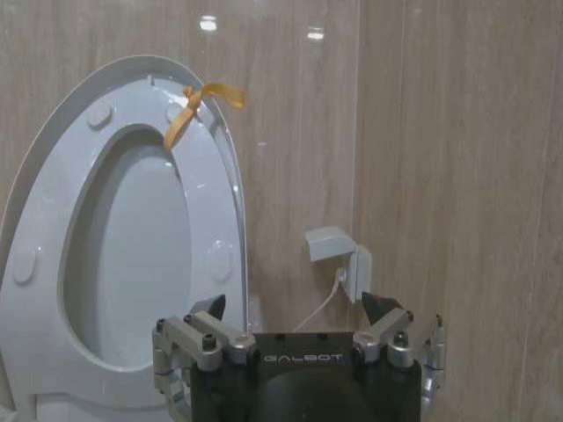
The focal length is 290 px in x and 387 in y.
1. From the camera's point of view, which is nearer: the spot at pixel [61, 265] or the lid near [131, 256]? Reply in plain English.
It looks like the spot at pixel [61, 265] is nearer.
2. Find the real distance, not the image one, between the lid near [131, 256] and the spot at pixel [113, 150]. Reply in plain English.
Close to 14.1 centimeters.
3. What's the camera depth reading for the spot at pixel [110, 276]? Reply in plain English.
Approximately 49.3 centimeters.
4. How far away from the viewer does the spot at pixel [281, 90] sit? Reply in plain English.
Roughly 76.5 centimeters.
